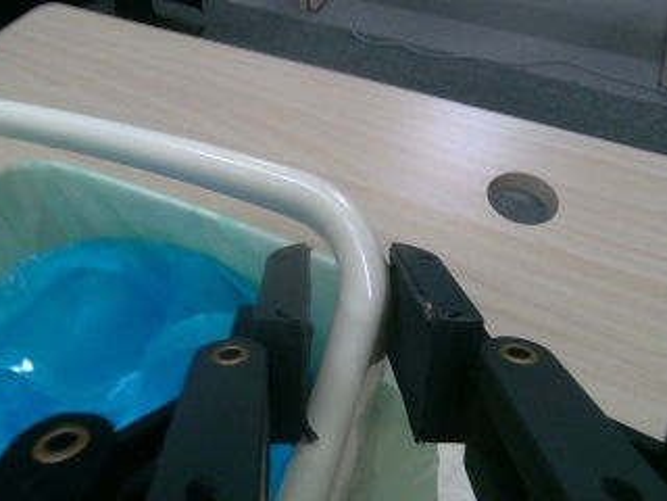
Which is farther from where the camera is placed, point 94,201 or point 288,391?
point 94,201

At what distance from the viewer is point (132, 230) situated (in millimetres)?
167

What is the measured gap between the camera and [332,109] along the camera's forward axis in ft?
1.281

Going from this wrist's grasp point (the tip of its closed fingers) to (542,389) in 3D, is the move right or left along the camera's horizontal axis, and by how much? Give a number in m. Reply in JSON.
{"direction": "right", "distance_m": 0.025}

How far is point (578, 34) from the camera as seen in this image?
62.49 inches

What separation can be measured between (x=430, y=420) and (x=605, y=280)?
0.274m

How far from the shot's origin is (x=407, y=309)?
0.081 meters

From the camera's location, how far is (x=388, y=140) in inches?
14.52

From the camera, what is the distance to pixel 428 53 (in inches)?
59.37

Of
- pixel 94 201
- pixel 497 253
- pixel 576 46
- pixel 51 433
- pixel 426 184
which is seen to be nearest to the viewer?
pixel 51 433

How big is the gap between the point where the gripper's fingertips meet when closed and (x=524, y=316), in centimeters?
20.8

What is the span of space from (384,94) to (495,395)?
1.227 feet

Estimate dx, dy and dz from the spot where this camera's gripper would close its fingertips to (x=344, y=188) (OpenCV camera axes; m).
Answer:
(0.006, -0.052, 0.228)

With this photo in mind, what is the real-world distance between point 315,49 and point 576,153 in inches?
52.09

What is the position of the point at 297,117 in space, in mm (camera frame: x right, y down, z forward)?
(-32, -113, 385)

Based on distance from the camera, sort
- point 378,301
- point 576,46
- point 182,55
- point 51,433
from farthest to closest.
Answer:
point 576,46
point 182,55
point 378,301
point 51,433

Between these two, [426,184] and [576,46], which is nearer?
[426,184]

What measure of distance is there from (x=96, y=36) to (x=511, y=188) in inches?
17.07

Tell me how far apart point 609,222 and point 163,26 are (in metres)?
1.592

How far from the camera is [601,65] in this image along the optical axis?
1.489 meters

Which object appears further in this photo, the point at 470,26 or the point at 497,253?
the point at 470,26

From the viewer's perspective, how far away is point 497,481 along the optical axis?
0.064 metres

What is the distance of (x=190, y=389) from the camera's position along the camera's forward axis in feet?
0.190

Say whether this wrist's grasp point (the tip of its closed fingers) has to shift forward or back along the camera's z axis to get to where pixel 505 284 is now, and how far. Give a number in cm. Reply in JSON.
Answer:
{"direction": "forward", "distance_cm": 18.3}

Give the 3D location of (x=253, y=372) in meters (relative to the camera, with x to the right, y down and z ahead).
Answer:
(-0.011, 0.017, 0.062)

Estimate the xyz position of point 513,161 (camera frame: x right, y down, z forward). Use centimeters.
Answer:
(13.8, -6.8, 35.6)

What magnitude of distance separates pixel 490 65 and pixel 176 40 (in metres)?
1.275
